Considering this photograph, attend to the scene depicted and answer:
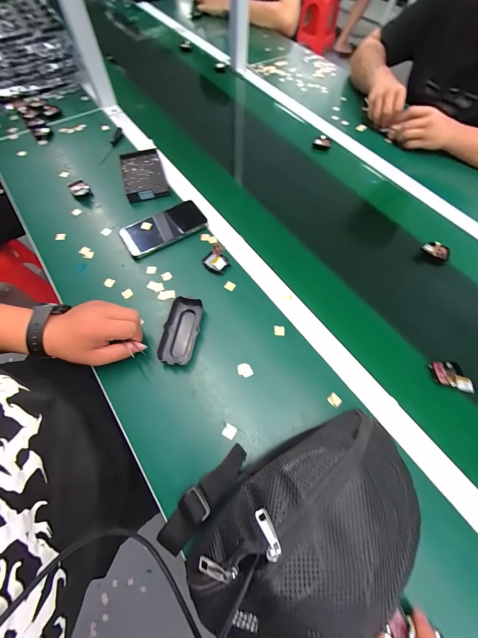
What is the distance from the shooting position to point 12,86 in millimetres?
659

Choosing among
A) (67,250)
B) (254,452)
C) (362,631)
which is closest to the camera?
(362,631)

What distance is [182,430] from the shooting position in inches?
13.93

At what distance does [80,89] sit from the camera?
717mm

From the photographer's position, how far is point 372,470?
0.269 meters

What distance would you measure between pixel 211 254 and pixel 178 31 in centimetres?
107.3

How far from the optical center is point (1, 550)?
0.188m

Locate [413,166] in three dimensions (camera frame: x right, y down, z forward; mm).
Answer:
(474, -414, 681)

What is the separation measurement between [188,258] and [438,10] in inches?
35.50

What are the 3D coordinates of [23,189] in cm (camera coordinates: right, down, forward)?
(-45.1, -27.2, 52.6)

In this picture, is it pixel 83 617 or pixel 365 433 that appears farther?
pixel 83 617

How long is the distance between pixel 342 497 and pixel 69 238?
23.78 inches

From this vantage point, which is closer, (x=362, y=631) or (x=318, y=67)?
(x=362, y=631)

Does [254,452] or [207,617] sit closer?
[207,617]

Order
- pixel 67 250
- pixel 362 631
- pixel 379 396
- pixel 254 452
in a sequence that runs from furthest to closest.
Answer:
pixel 67 250 > pixel 379 396 > pixel 254 452 > pixel 362 631

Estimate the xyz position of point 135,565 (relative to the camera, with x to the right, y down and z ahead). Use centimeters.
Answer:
(-34.1, 81.2, 82.9)

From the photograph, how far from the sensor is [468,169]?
661mm

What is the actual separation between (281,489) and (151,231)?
0.476 m

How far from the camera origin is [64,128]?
65.0 centimetres

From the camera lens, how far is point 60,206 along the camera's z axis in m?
0.525

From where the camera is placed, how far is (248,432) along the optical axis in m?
0.349

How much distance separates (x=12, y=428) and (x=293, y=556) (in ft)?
0.935

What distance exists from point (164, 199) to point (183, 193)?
0.177 metres
